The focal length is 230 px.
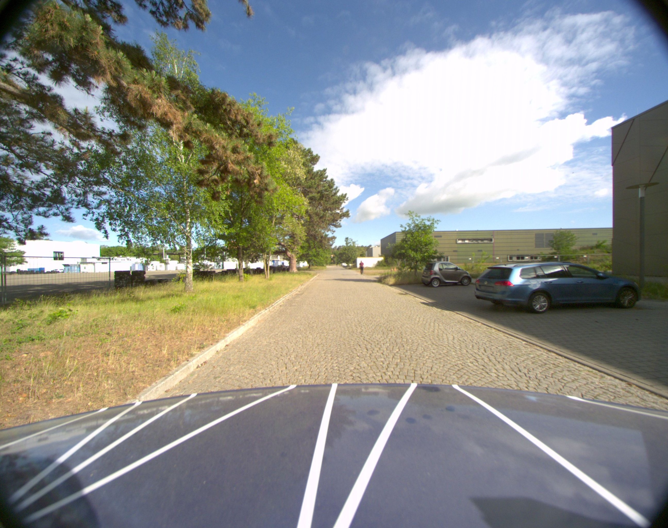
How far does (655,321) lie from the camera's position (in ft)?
19.4

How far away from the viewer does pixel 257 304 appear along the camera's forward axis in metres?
8.41

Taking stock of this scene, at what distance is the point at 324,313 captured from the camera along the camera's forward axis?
25.9ft

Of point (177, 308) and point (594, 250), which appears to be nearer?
point (177, 308)

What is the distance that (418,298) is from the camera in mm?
11297

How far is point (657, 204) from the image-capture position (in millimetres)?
13590

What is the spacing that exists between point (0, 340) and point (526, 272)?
1213 centimetres

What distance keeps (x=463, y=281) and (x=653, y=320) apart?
8262 millimetres

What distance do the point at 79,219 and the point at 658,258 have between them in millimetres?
28205

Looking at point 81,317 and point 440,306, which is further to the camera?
point 440,306

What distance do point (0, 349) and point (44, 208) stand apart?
18.9 feet

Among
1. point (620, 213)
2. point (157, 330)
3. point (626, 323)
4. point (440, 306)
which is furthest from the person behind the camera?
point (620, 213)

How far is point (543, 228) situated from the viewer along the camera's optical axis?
69.2 m

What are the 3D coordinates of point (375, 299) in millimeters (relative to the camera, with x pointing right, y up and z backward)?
(1835, -1500, -10705)

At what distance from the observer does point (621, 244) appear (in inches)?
602

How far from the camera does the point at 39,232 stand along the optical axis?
7883 millimetres

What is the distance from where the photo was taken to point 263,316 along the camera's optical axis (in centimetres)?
739

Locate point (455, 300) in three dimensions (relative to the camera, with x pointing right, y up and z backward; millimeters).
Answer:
(5272, -1486, -10307)

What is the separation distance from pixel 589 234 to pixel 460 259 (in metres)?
38.7

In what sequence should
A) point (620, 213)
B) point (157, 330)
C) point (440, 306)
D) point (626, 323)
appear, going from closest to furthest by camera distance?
point (157, 330) → point (626, 323) → point (440, 306) → point (620, 213)

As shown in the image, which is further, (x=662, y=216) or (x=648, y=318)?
(x=662, y=216)

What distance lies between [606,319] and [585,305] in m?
0.54

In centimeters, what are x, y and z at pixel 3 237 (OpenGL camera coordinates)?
(-963, 85, -680)
